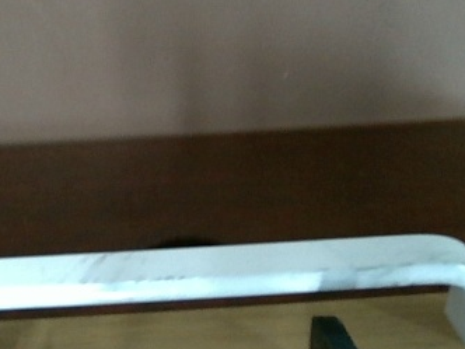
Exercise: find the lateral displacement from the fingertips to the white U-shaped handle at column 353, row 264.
Right by 5.5 cm.
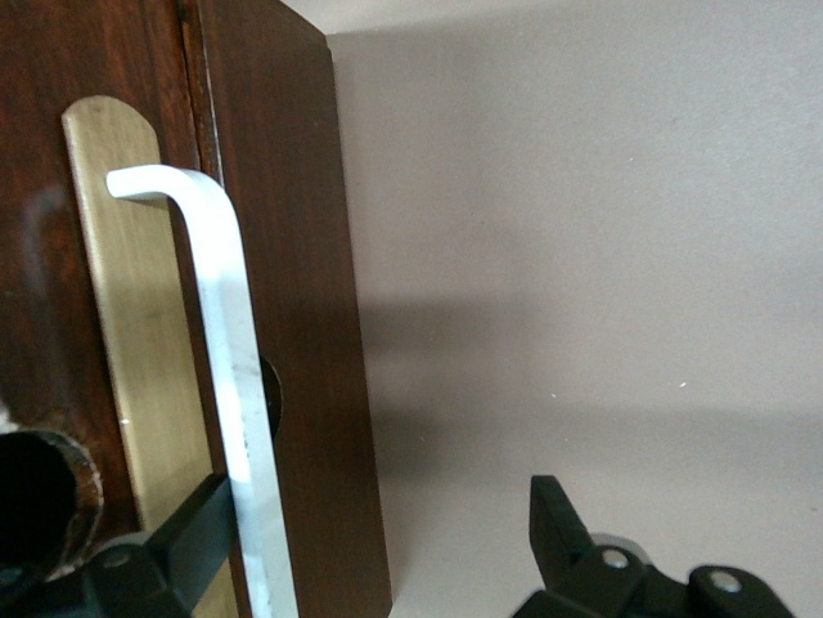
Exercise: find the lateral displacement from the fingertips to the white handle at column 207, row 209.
Left by 4.5 cm.
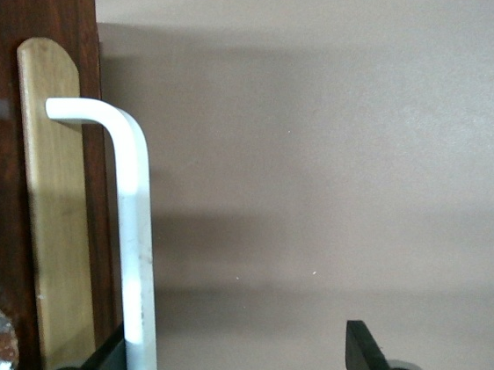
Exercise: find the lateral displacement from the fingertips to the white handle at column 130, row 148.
Left by 3.8 cm.
